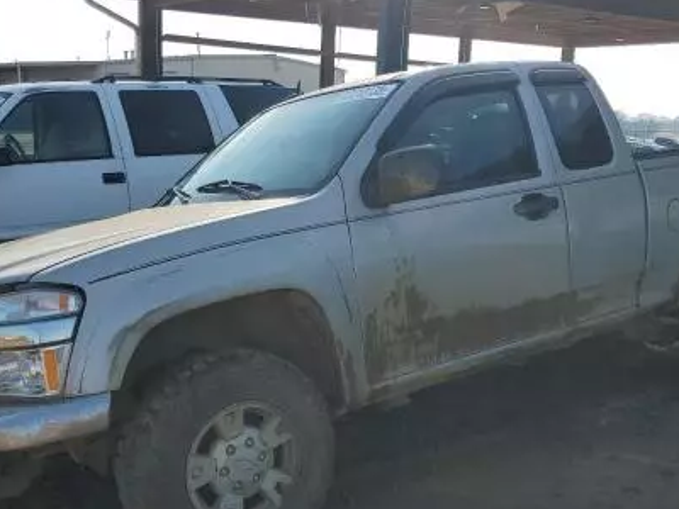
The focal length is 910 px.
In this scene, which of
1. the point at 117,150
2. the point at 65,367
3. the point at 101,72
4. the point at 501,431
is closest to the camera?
the point at 65,367

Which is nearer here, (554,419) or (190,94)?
(554,419)

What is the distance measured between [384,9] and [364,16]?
23.5ft

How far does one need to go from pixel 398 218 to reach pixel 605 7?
10635 mm

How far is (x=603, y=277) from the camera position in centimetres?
467

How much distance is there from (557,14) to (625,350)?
1041cm

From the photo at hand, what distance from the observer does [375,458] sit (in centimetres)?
459

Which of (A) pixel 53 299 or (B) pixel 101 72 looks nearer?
(A) pixel 53 299

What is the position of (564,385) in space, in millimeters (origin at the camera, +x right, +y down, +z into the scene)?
(1445, 844, 5775)

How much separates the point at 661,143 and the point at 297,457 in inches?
176

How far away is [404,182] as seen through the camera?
382 cm

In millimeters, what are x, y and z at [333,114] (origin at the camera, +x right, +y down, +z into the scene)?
(-27, -661, 4354)

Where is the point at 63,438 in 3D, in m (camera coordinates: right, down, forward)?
(-0.91, 0.61, 2.99)

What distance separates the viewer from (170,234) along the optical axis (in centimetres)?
334

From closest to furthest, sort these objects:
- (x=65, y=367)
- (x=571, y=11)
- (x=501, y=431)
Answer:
(x=65, y=367)
(x=501, y=431)
(x=571, y=11)

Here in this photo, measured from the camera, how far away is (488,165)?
434cm

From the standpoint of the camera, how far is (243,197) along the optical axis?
401cm

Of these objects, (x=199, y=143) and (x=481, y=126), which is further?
(x=199, y=143)

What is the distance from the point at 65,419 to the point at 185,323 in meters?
0.64

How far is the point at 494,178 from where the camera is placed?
4.32m

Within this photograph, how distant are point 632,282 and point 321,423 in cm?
216

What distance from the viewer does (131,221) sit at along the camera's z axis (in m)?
3.91

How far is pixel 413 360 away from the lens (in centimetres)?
390
